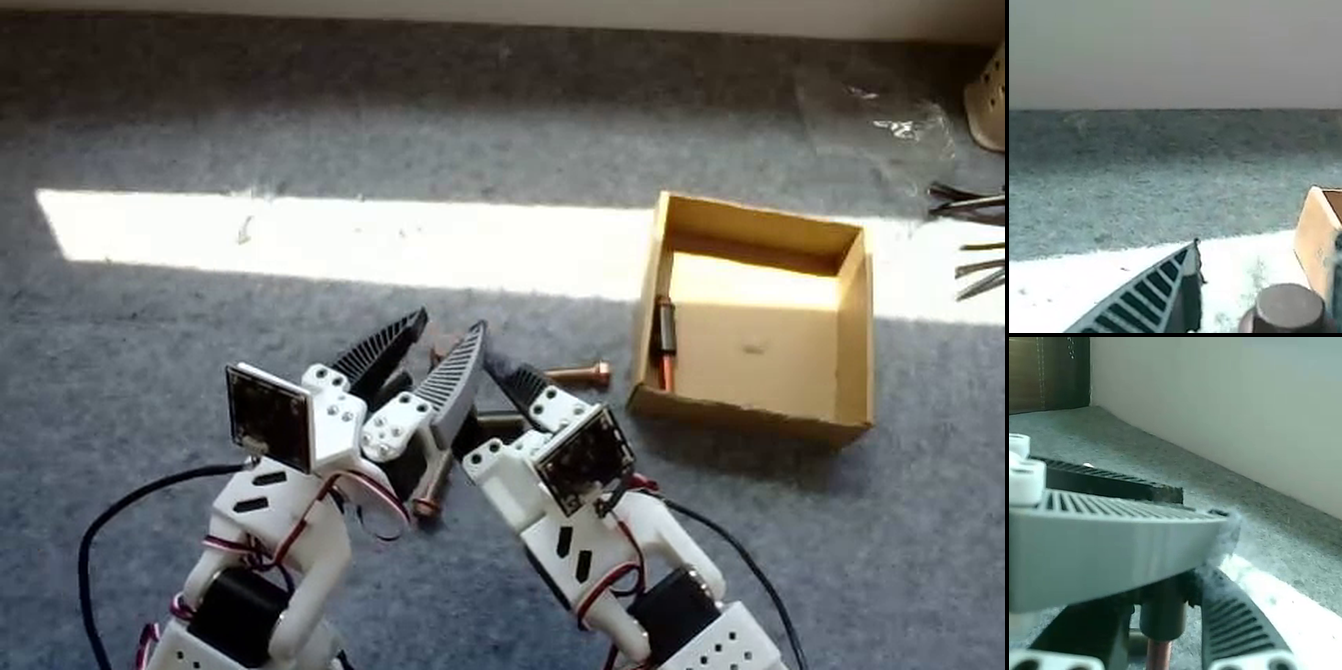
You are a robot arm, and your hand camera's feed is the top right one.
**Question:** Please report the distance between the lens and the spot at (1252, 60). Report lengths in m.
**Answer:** The camera is 0.530 meters from the spot at (1252, 60).

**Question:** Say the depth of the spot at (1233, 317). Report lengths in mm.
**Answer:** 313 millimeters.

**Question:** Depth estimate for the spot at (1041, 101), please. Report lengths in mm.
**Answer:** It's about 486 millimeters away.

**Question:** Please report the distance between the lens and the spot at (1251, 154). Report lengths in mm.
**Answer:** It's about 480 millimeters away.

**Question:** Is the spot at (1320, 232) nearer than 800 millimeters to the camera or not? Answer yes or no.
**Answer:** Yes.

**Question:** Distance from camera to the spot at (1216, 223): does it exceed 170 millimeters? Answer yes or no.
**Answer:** Yes.

